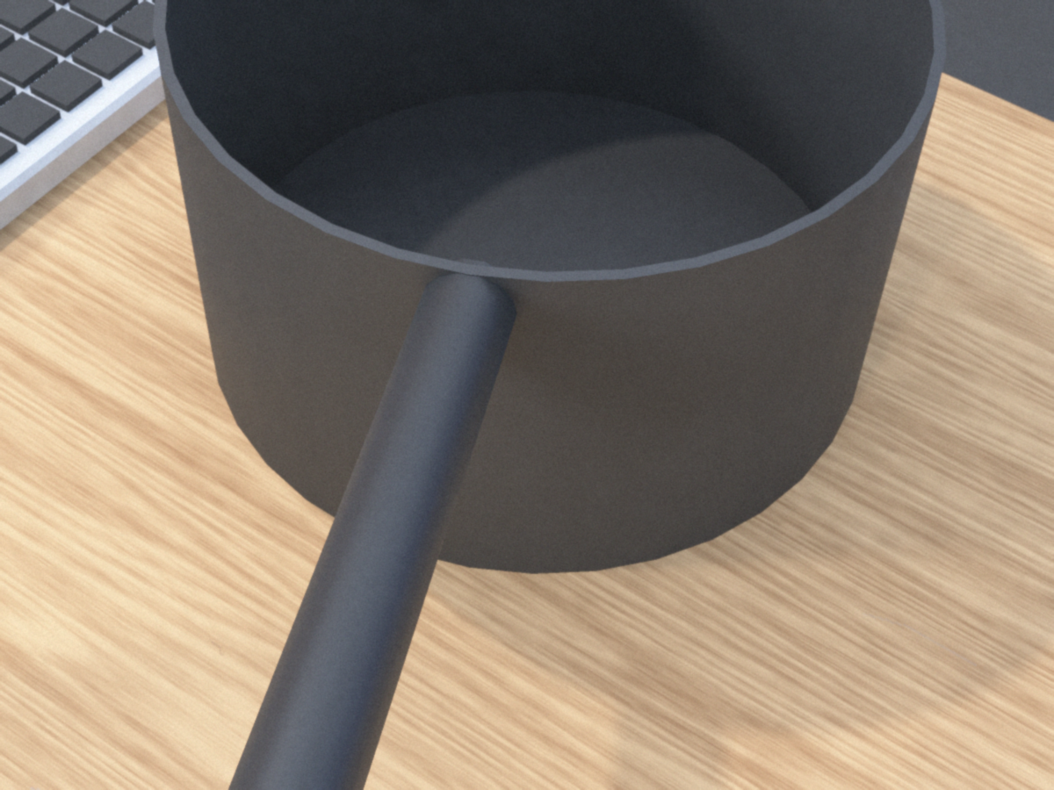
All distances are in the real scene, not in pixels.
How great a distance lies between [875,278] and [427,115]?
18.9 cm

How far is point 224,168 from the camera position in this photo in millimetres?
457

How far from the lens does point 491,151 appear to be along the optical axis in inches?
24.64

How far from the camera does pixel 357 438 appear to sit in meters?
0.499

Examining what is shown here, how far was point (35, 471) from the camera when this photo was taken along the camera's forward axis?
54.2 cm

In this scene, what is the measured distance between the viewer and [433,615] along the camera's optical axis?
51.5 centimetres

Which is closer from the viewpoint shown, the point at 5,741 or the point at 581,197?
the point at 5,741

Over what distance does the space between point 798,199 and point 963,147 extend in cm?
6.4

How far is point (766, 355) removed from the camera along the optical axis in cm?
47.9

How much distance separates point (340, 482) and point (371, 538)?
0.499ft

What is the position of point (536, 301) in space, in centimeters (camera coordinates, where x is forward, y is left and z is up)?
(44.0, -0.2, 2.1)

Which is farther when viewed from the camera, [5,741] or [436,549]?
[5,741]

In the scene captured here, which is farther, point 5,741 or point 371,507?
point 5,741

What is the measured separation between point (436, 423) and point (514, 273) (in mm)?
54

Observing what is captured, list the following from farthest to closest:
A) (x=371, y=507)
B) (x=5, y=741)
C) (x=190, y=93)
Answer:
(x=190, y=93) → (x=5, y=741) → (x=371, y=507)

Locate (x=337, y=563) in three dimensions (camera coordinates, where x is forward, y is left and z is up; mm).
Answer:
(364, 35, -31)

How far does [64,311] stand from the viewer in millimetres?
582

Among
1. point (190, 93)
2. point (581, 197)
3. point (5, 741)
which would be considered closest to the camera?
point (5, 741)

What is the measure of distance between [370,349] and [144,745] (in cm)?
11.5

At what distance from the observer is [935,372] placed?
0.575 m

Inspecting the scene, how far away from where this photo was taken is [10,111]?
61.3cm

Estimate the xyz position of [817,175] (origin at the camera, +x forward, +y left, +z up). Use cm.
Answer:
(60.1, -8.9, 6.7)

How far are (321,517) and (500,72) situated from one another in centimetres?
17.9
